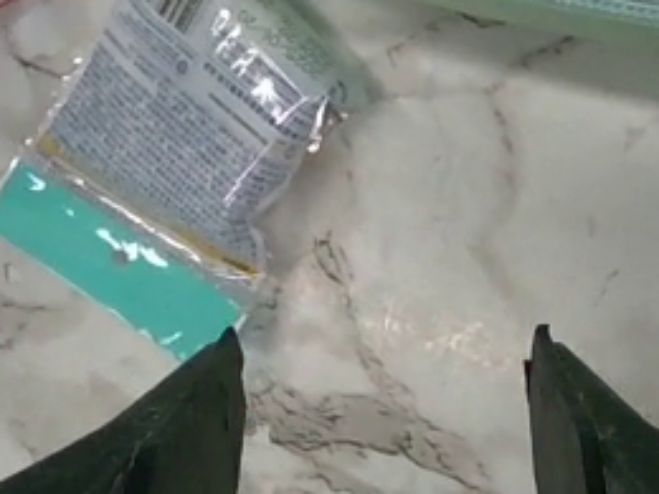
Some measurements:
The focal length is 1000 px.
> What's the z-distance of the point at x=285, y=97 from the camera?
231 mm
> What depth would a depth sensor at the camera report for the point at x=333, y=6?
245 mm
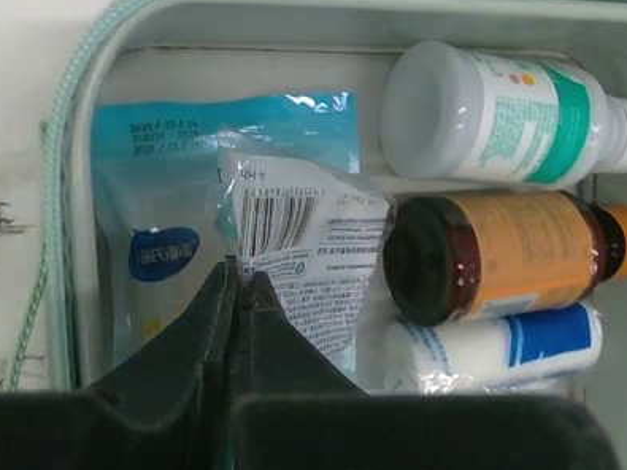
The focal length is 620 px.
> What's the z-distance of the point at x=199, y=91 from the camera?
200 mm
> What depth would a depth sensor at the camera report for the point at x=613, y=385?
269 mm
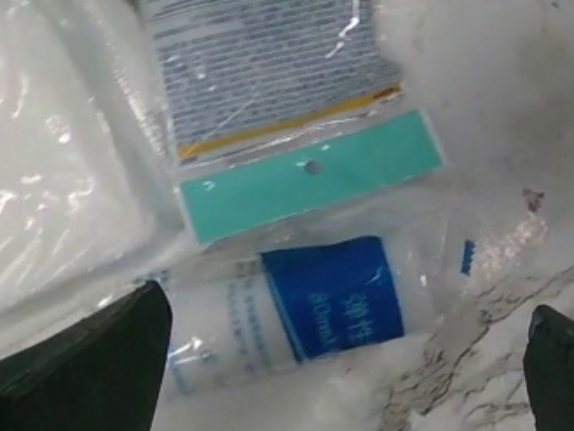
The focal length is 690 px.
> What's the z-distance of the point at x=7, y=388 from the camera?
100 mm
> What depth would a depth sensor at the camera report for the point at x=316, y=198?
204 mm
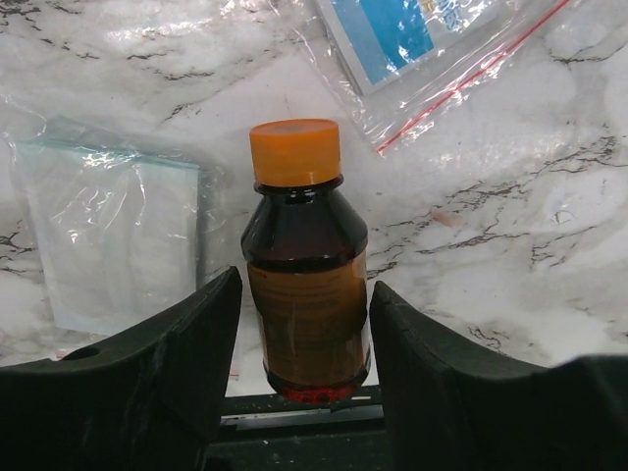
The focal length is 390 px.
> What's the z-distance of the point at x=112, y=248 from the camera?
159 mm
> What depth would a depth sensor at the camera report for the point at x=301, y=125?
126 mm
